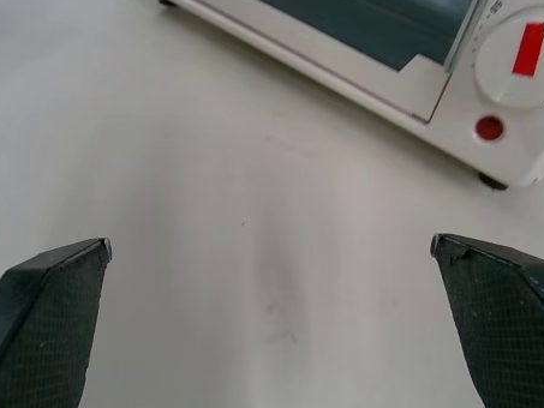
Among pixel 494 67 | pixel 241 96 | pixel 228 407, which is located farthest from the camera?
pixel 241 96

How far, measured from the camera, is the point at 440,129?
25.8cm

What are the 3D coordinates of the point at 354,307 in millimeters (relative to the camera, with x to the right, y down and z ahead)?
(34, 42, 193)

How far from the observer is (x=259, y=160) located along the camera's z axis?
0.26m

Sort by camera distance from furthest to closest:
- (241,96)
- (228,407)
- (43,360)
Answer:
(241,96) → (228,407) → (43,360)

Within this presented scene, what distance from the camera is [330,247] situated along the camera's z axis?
218 mm

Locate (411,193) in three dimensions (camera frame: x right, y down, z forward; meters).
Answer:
(0.072, -0.005, 0.250)

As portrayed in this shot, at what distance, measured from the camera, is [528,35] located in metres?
0.21

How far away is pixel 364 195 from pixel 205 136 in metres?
0.10

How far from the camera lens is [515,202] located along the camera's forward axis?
9.92 inches

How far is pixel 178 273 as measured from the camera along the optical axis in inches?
7.79

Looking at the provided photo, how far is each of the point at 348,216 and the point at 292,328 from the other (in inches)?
2.82

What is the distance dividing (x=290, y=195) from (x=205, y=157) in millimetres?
51

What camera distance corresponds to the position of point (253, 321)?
185mm

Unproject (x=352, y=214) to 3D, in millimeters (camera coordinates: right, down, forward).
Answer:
(39, 5, 235)

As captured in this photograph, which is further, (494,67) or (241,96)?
(241,96)

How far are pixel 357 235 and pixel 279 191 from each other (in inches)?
1.83

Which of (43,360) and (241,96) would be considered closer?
(43,360)

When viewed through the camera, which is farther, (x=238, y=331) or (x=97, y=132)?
(x=97, y=132)

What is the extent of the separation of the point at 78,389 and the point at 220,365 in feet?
0.31

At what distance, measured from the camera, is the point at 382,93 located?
0.27 meters

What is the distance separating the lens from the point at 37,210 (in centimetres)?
21.5

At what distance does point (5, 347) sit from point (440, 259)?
0.280 feet
